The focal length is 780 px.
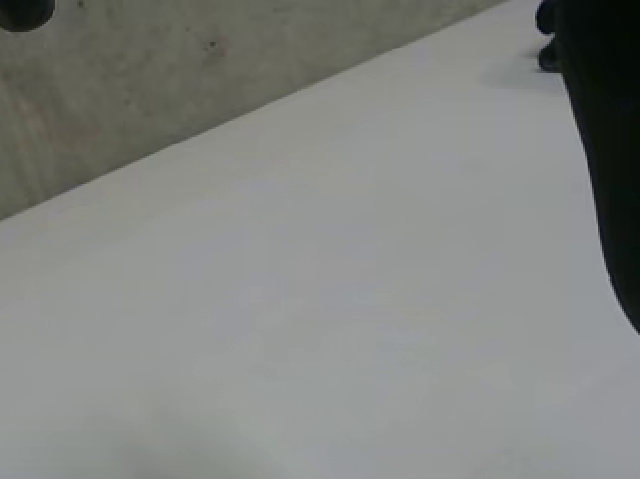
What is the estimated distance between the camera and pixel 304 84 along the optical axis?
0.83 m

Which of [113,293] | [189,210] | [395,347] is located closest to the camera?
[395,347]

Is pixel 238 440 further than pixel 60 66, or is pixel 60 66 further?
pixel 60 66

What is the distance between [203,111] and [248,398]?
1.601ft

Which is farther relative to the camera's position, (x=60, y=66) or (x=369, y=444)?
(x=60, y=66)

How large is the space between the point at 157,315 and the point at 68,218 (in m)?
0.24

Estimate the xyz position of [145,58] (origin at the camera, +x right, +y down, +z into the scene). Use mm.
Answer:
(-165, -172, 727)

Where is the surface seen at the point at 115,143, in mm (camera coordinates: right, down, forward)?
(-195, -92, 729)

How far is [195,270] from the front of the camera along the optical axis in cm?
46.8

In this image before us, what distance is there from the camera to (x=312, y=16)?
2.688 ft

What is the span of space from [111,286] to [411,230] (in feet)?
0.62

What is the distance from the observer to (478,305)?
1.181 ft

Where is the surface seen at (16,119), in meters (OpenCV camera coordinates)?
(-0.270, -0.107, 0.673)

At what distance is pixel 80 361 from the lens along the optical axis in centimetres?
40.2

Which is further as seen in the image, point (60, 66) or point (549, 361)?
point (60, 66)

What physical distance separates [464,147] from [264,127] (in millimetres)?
247

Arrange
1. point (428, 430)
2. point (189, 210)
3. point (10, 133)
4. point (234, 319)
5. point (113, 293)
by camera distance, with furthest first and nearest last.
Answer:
point (10, 133) > point (189, 210) > point (113, 293) > point (234, 319) > point (428, 430)

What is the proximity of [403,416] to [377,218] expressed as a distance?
189 millimetres

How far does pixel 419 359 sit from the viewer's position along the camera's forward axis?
0.33 meters

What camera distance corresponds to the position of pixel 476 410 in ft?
0.97

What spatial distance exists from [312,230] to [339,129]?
0.20m

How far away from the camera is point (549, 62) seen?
24.98 inches

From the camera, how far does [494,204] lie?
1.474 feet
